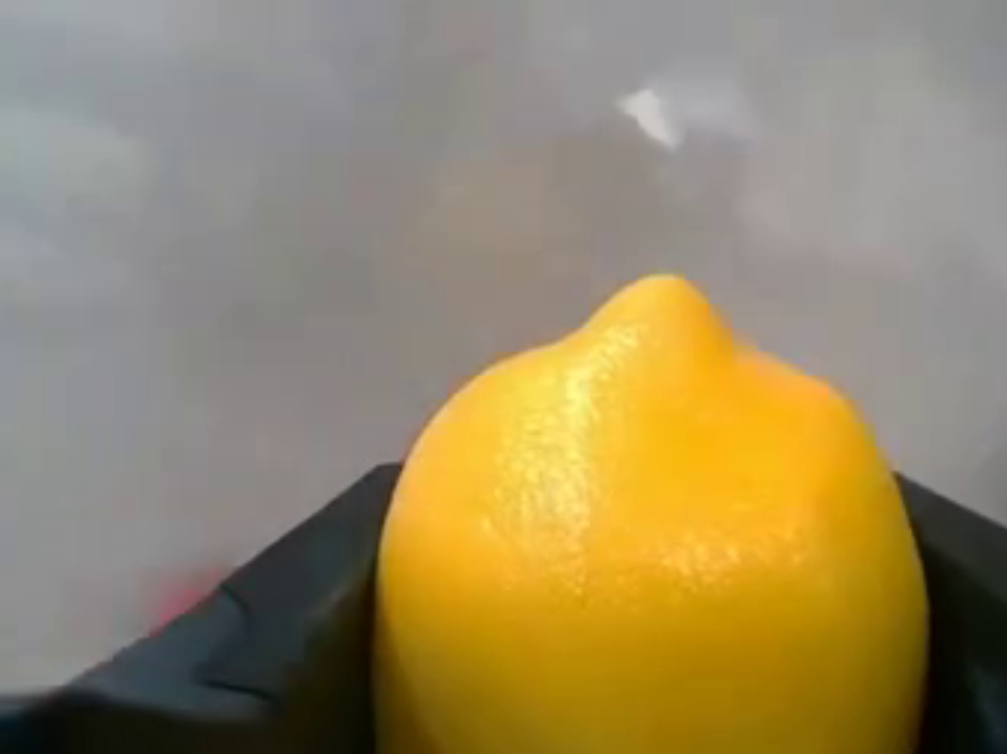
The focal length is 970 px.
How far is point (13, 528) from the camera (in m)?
0.163
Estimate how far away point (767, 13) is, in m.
0.154
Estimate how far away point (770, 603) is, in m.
0.075
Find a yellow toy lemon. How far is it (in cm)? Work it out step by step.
Position in the image: (650, 591)
Edge pixels: (379, 576), (919, 576)
Size in pixels = 919 - 379 = 540 px
Physical size ≈ 4.5 cm
Depth = focal length * physical size / size in pixels = 970 * 4.5 / 540 = 8.1 cm
